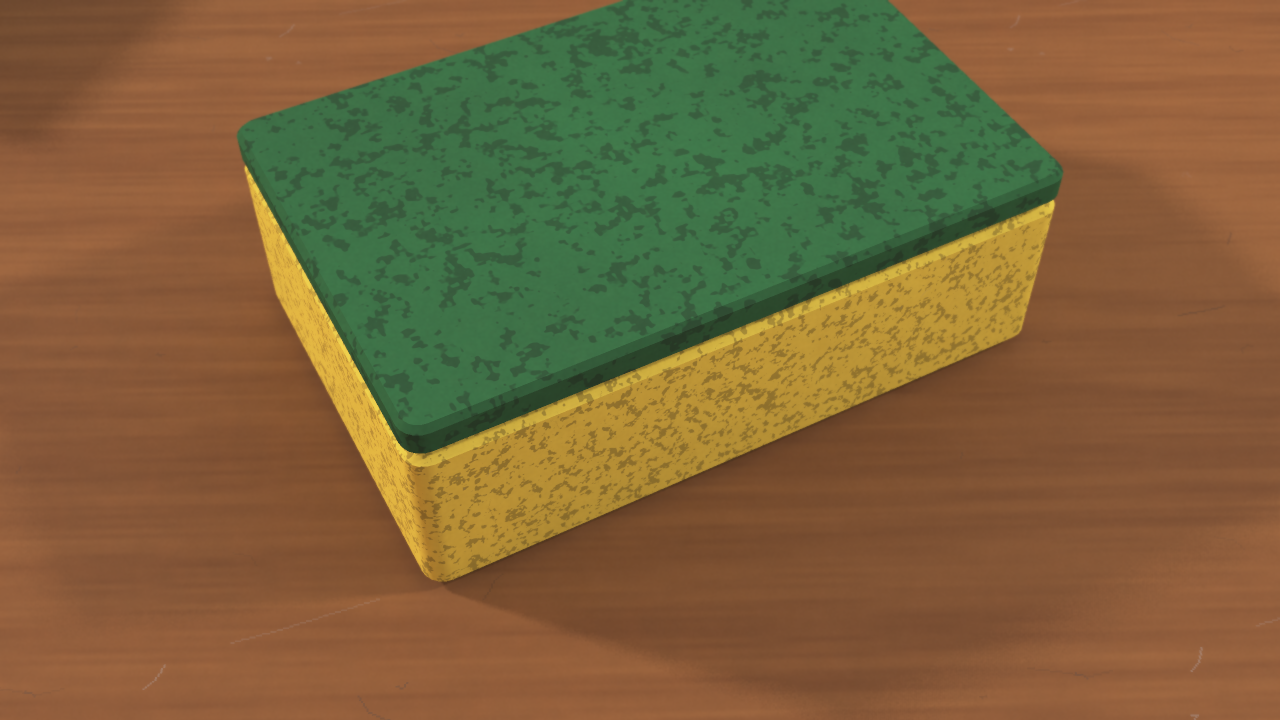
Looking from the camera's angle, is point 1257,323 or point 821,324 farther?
point 1257,323

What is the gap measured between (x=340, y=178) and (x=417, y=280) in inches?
1.03

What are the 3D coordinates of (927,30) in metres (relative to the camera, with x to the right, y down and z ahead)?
(0.061, -0.070, 0.336)

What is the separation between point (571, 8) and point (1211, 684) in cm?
19.1

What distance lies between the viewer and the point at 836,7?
27.7 centimetres

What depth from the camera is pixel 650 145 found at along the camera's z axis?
0.253 metres

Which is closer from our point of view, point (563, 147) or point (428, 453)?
point (428, 453)

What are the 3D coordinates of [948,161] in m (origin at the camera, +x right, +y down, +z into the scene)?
(0.049, -0.031, 0.250)

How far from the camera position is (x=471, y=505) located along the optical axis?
232 mm

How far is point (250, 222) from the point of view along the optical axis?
297 mm

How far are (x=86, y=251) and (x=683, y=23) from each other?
0.386 ft

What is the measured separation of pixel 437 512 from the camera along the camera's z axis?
0.229 metres

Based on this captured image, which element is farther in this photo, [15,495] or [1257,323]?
[1257,323]

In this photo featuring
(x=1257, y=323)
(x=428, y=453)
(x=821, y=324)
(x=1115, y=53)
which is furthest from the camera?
(x=1115, y=53)

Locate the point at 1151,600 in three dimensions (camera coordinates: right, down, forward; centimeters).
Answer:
(7.8, 3.7, 24.3)

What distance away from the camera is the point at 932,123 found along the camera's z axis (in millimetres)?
256

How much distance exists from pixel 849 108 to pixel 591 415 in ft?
0.230

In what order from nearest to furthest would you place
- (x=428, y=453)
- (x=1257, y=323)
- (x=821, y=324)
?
(x=428, y=453), (x=821, y=324), (x=1257, y=323)

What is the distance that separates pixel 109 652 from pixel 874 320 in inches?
5.02

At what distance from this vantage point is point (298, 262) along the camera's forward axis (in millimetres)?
246

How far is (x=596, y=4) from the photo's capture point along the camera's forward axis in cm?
34.2

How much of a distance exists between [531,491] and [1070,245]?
0.119 metres

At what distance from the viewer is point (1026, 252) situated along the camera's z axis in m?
0.259
